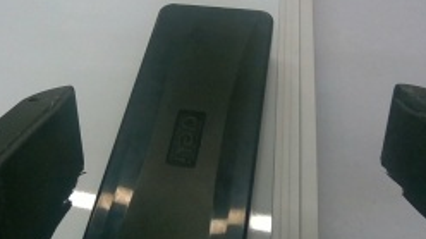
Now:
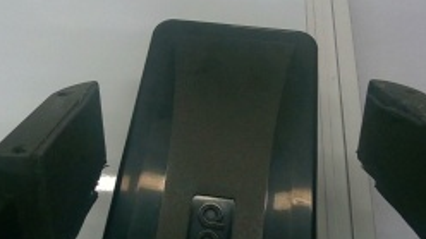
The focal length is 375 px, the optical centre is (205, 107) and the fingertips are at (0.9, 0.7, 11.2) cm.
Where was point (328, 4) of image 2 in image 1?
[297, 11]
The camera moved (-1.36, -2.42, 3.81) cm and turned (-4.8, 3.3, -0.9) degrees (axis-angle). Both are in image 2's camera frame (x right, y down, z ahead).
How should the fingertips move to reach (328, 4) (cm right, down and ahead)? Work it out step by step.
Match in image 1: (297, 11)
Lens distortion: small
Corrected for the turn = (297, 11) rotated by (4.8, -3.3, 0.9) degrees = (278, -21)
Parallax in x = 278 - 328 = -50 px
Pixels from centre = 278 - 205 = 73 px
Depth = (focal length × move right - pixels from centre × move ahead) / parallax = (375 × (-1.36) - 73 × 3.81) / (-50) = (-510 - 278.13) / (-50) = -788.13 / (-50) = 15.8 cm
Right of the camera = (x - centre x) × depth / focal length = (328 - 205) × 15.8 / 375 = 5.2 cm
Down from the camera = (y - centre y) × depth / focal length = (4 - 107) × 15.8 / 375 = -4.3 cm
From the fingertips = (right, down, depth) - fingertips = (5.2, -4.3, 15.8) - (0.9, 0.7, 11.2) = (4.3, -5.0, 4.6) cm
Would closing now pinch that exact spot? no
